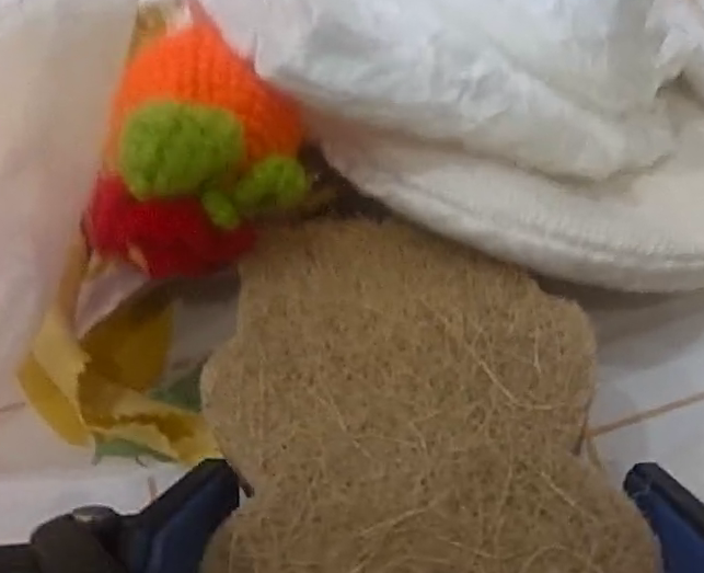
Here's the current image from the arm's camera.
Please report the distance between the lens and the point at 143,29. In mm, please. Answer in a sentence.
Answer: The distance between the lens and the point at 143,29 is 229 mm.
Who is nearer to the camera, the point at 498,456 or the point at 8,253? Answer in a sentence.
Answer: Of the point at 498,456 and the point at 8,253, the lower depth value goes to the point at 498,456.
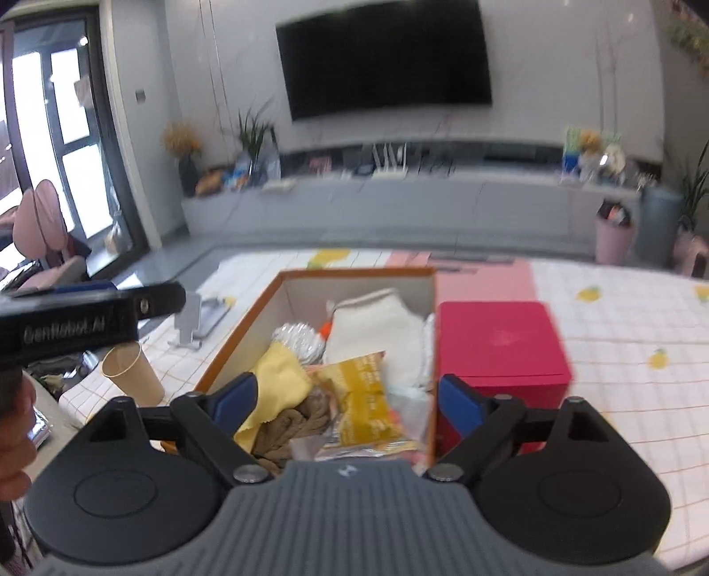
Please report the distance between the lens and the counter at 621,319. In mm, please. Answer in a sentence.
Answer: The distance between the lens and the counter at 621,319 is 410 mm.
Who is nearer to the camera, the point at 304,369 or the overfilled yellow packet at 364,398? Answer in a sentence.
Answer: Of the point at 304,369 and the overfilled yellow packet at 364,398, the lower depth value goes to the overfilled yellow packet at 364,398.
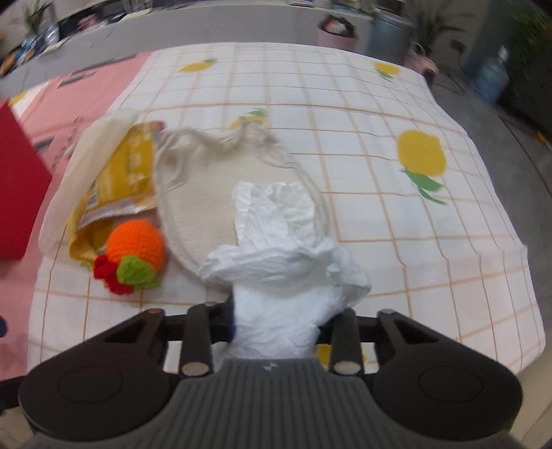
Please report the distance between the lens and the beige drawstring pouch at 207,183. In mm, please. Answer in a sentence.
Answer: The distance between the lens and the beige drawstring pouch at 207,183 is 202 mm.
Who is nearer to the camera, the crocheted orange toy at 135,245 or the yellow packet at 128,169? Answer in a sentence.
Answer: Of the crocheted orange toy at 135,245 and the yellow packet at 128,169, the lower depth value goes to the crocheted orange toy.
